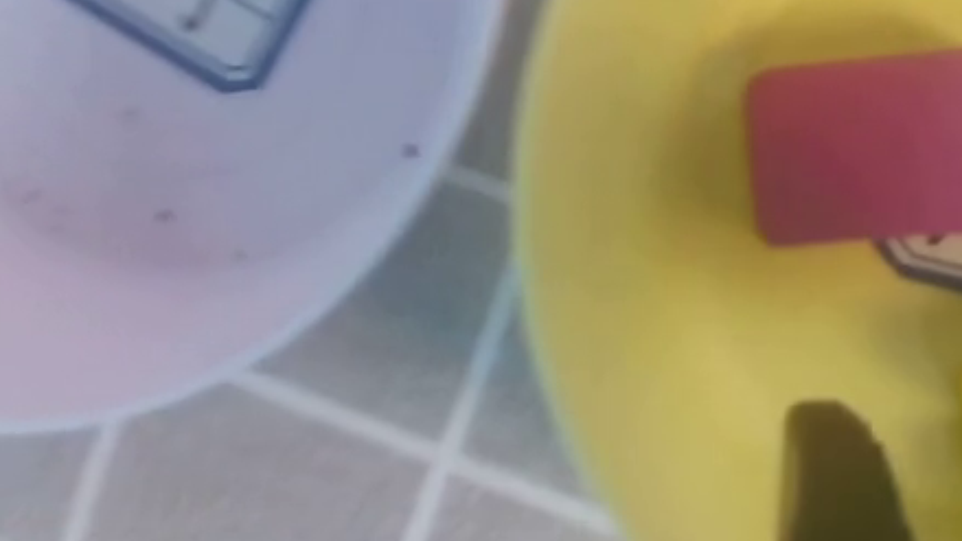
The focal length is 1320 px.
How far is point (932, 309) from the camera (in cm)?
17.6
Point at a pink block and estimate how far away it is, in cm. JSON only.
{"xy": [871, 147], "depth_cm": 16.6}
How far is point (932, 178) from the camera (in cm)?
16.5
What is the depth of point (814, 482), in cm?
9.7
